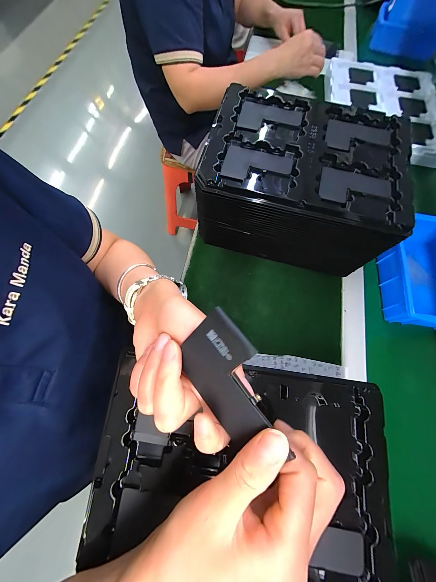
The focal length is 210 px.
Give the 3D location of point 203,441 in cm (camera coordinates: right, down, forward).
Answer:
(-0.9, 9.4, 13.3)

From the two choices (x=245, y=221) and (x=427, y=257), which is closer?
(x=245, y=221)

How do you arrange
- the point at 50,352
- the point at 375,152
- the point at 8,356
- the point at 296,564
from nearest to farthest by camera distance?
1. the point at 296,564
2. the point at 8,356
3. the point at 50,352
4. the point at 375,152

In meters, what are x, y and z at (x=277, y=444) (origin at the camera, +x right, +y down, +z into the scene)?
(0.033, 0.086, 0.120)

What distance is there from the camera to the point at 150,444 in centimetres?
22.6

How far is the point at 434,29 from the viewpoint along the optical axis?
0.66 meters

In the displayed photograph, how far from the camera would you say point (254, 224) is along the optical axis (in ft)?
1.11

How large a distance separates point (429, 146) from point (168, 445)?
0.78m

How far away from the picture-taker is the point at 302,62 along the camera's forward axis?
1.651ft

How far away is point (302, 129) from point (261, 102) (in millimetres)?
85

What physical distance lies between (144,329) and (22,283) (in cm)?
10.9

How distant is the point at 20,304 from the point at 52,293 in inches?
1.09

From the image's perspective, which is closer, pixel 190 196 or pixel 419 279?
pixel 419 279

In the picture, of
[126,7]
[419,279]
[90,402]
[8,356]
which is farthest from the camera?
[126,7]

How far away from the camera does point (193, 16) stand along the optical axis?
18.53 inches

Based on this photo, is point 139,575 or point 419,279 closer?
point 139,575

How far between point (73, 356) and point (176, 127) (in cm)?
79.9

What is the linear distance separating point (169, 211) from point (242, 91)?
2.775 ft

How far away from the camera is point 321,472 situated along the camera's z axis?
0.14m

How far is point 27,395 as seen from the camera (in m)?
0.18

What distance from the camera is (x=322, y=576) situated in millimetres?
198

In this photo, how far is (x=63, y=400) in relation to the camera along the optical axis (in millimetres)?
209

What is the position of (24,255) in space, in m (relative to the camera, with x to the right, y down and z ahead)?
(-0.171, -0.031, 0.189)
